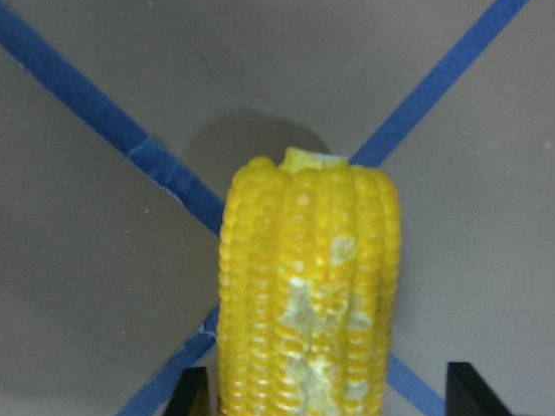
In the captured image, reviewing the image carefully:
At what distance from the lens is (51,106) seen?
5.43 inches

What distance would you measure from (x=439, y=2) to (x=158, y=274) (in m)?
0.135

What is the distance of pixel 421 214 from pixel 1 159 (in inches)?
5.54

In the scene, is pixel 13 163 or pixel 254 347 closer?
pixel 254 347

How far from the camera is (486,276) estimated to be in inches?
7.37

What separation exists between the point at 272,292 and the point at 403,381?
101mm

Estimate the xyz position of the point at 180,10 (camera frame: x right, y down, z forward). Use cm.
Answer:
(-2.9, -6.0, 14.3)

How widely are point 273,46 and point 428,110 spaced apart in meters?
0.061

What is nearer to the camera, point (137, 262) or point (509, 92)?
point (137, 262)

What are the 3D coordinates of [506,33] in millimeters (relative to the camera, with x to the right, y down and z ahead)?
(85, -65, 172)

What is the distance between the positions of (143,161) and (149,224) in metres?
0.020

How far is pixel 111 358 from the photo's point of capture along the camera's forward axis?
15.4 cm

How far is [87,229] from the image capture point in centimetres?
14.6

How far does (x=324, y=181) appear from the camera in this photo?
11.5 cm

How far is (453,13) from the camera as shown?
0.166 m

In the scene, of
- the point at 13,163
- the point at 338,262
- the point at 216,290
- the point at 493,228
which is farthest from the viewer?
the point at 493,228

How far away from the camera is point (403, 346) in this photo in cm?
18.2

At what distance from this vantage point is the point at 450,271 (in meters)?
0.183

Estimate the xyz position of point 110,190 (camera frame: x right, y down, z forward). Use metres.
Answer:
(-0.052, -0.005, 0.146)

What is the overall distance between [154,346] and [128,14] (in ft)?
0.344

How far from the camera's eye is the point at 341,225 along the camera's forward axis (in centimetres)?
11.1

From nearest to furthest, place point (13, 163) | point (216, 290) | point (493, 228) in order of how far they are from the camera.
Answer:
1. point (13, 163)
2. point (216, 290)
3. point (493, 228)

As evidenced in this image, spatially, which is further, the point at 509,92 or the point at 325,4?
the point at 509,92
